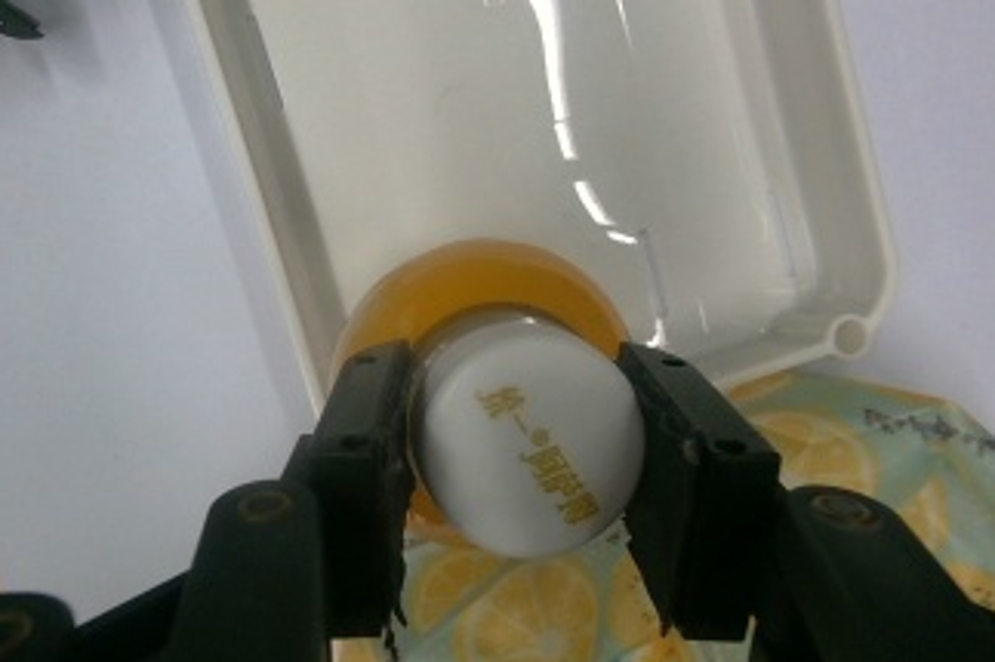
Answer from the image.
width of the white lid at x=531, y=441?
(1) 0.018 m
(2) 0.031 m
(2) 0.031 m

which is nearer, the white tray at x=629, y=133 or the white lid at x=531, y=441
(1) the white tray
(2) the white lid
(2) the white lid

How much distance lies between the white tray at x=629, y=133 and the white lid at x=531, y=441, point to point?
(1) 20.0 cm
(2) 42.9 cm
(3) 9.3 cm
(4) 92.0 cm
(1) 20.0 cm

